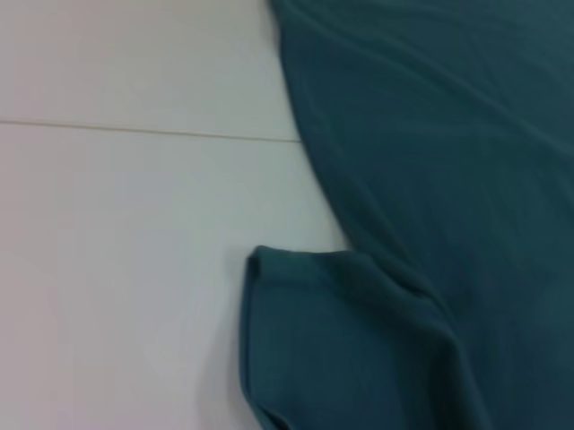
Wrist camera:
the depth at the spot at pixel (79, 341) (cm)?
Estimated at 21.8 centimeters.
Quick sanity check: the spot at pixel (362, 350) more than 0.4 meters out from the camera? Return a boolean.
False
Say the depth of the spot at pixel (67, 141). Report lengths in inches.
Estimated at 11.3 inches.
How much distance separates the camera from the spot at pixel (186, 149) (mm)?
It's about 304 millimeters away.
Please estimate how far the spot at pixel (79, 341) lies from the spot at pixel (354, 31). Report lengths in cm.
About 31.7 centimeters apart.
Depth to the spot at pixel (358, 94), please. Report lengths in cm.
37.5 centimeters or so.
